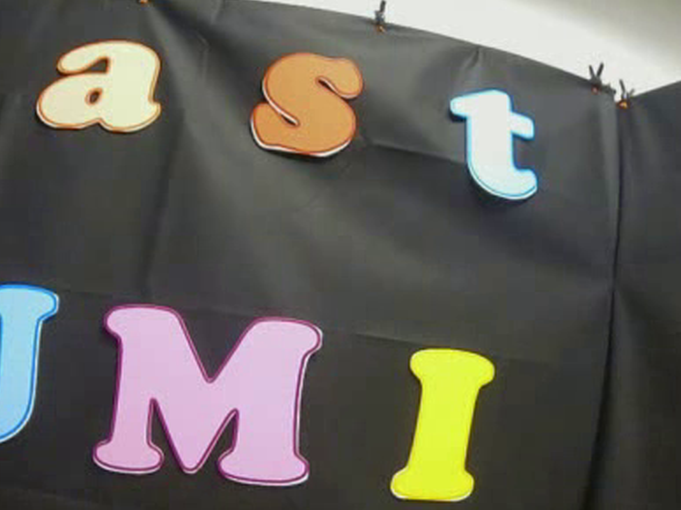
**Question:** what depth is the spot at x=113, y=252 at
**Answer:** 96.3 centimetres

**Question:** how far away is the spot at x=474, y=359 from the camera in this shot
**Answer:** 103.6 centimetres

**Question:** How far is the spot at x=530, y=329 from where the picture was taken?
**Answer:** 108.3 centimetres

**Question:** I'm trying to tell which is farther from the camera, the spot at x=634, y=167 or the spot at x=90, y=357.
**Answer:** the spot at x=634, y=167

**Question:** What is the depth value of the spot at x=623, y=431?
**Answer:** 100.3 centimetres

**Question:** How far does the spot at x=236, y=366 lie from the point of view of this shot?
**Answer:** 94.8 centimetres

